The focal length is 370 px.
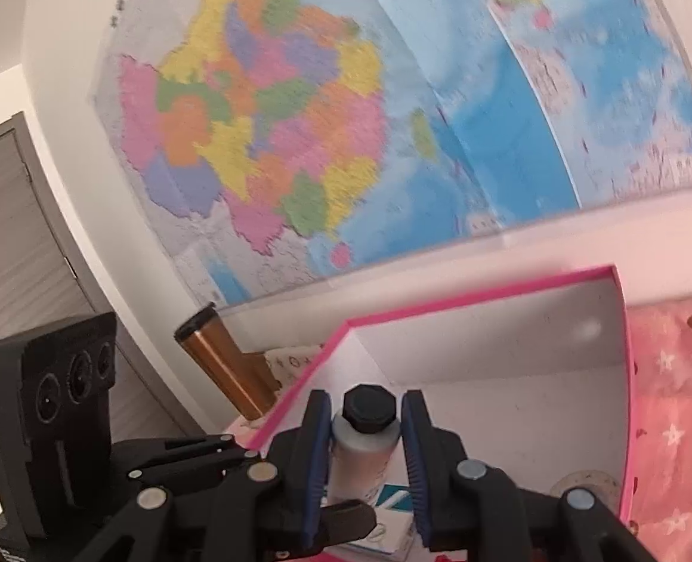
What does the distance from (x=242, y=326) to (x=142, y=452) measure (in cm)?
57.5

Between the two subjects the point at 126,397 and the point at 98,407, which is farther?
the point at 126,397

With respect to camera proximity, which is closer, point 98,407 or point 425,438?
point 425,438

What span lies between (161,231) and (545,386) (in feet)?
2.501

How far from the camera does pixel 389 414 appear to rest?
0.109 m

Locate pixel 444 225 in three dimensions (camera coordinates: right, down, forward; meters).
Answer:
(0.093, -0.053, 0.339)

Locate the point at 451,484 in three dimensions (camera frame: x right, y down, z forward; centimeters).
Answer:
(2.4, 4.6, 7.2)

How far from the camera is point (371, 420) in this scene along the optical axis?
108 mm

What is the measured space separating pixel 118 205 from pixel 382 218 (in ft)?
2.681

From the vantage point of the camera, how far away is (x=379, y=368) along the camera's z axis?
438 millimetres

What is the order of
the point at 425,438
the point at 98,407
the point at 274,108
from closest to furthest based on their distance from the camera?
the point at 425,438 < the point at 98,407 < the point at 274,108

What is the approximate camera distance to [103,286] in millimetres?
1276

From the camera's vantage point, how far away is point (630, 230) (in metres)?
0.229

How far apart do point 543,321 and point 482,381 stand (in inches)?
4.19

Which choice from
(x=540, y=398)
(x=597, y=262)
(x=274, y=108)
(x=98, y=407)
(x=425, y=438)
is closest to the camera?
(x=425, y=438)

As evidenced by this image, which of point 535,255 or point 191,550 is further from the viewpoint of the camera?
point 535,255

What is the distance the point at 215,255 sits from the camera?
2.083ft

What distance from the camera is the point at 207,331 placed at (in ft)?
1.757

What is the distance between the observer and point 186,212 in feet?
2.034

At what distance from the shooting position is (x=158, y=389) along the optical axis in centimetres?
136.1

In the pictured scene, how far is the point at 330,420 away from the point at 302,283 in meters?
0.413

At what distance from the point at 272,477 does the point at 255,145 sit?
0.426 m

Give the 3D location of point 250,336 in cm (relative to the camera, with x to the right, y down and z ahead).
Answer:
(-19.5, 10.9, 72.0)
